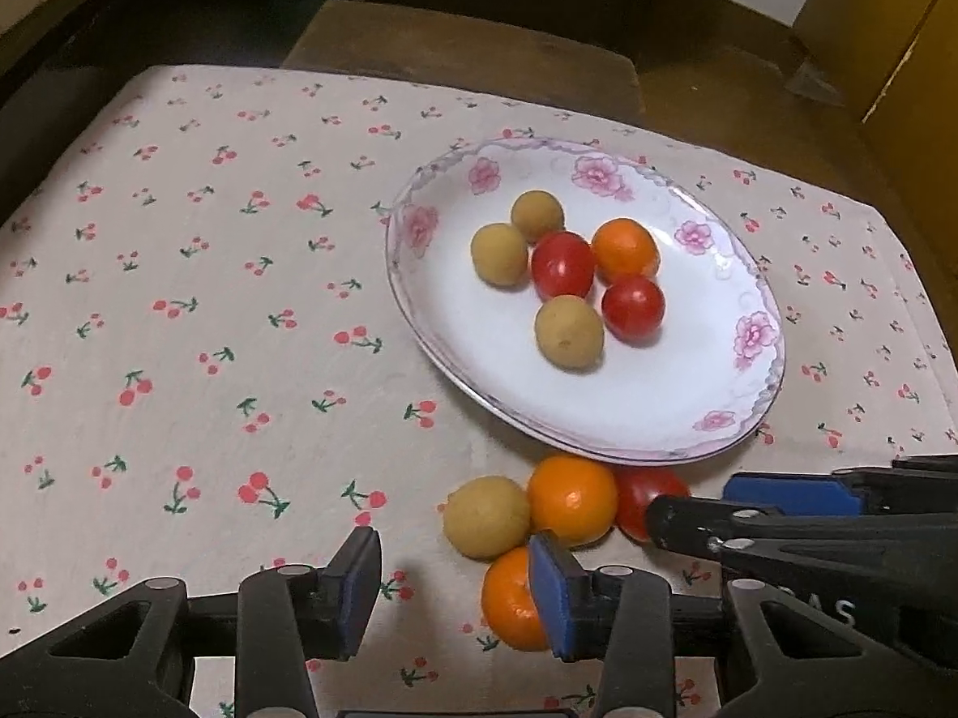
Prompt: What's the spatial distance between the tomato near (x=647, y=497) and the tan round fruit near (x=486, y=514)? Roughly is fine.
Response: 62 mm.

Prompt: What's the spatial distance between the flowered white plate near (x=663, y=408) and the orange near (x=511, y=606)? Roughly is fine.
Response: 118 mm.

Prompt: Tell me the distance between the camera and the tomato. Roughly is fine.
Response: 215 mm.

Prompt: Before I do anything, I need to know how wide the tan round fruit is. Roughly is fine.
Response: 31 mm.

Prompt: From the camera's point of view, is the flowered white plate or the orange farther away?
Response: The flowered white plate.

